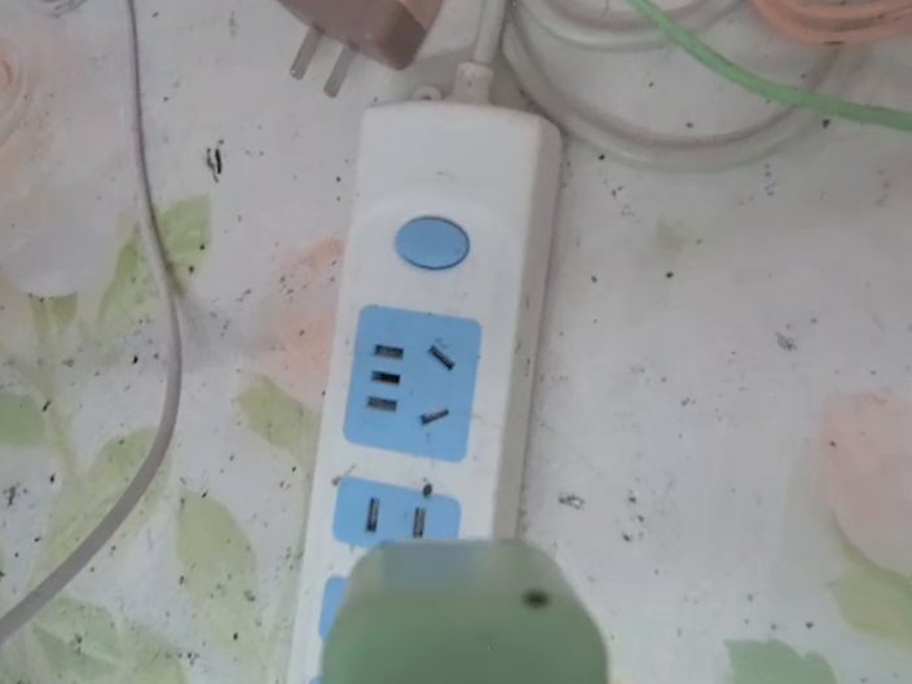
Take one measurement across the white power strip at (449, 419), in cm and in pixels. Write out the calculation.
Physical span ≈ 5.3 cm
Opposite edges: (325, 402), (526, 430)
Span in the image = √((526 − 325)² + (430 − 402)²) = 203 px
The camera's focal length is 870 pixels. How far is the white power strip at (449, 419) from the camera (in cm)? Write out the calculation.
Depth = focal length × physical span / span in the image = 870 × 5.3 / 203 = 22.7 cm
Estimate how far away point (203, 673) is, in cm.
26.5
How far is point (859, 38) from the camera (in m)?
0.22
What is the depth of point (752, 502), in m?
0.23
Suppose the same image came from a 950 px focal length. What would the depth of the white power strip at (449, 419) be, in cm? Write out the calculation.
Depth = focal length × physical span / span in the image = 950 × 5.3 / 203 = 24.8 cm
